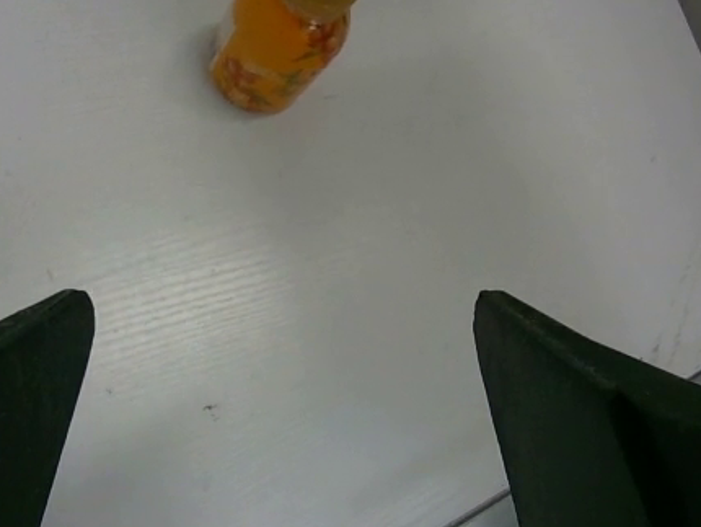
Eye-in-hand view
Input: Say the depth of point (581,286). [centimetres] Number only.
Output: 47.3
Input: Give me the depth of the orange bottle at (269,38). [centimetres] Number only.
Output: 31.1
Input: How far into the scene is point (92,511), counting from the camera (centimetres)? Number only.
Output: 30.1
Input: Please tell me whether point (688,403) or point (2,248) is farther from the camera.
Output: point (2,248)
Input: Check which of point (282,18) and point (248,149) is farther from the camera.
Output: point (248,149)
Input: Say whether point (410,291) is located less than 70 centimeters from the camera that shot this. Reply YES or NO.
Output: YES
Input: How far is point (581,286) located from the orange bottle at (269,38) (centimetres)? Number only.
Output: 29.2
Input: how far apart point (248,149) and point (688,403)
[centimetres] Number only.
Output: 31.9
